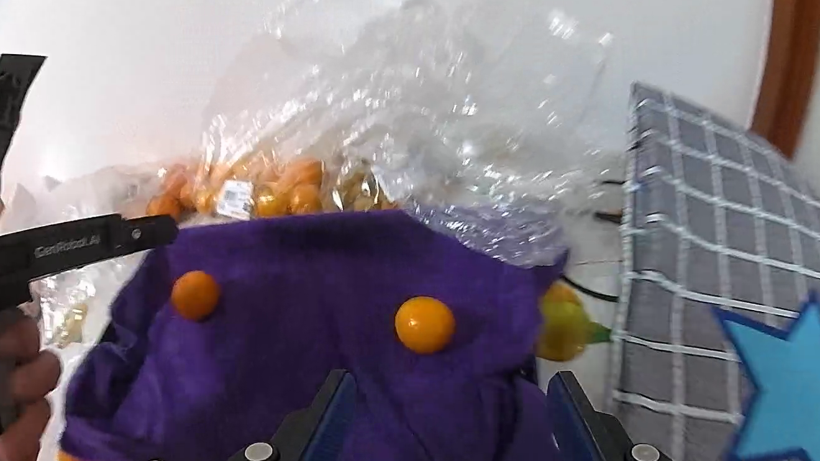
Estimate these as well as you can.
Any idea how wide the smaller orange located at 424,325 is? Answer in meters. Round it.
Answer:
about 0.04 m
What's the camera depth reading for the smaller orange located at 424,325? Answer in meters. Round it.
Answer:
about 0.22 m
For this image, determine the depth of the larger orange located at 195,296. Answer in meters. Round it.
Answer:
about 0.25 m
